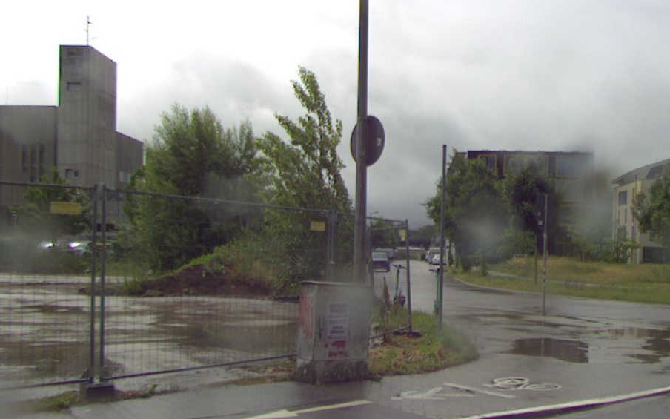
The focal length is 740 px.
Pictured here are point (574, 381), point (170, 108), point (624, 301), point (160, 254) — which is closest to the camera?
point (574, 381)

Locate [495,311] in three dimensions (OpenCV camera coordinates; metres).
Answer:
(4.37, 2.66, 19.61)

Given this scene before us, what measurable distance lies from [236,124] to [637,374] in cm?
3296

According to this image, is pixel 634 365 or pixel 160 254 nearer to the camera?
pixel 634 365

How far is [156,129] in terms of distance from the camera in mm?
40087

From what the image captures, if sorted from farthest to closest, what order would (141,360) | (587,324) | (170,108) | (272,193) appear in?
(170,108), (272,193), (587,324), (141,360)

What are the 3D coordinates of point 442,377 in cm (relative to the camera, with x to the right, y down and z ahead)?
(130, 195, 871)

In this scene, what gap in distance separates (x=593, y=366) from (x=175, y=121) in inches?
1301

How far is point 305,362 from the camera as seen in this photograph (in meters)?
8.07

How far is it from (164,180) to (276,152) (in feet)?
64.5

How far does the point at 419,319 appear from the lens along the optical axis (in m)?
14.6

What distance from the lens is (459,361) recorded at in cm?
993

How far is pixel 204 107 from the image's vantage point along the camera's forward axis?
38.4 meters

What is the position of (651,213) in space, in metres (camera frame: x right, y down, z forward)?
(19.58, 0.23, 44.55)

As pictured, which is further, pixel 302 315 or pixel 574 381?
pixel 574 381

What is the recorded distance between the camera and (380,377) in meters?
8.22

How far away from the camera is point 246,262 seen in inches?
977

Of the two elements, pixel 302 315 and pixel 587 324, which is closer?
pixel 302 315

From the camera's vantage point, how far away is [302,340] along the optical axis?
8.09 metres

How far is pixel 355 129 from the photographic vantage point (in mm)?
9089

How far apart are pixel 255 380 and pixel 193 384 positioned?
0.68 metres

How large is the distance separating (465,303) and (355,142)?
48.3 feet

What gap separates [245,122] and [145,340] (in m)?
28.8
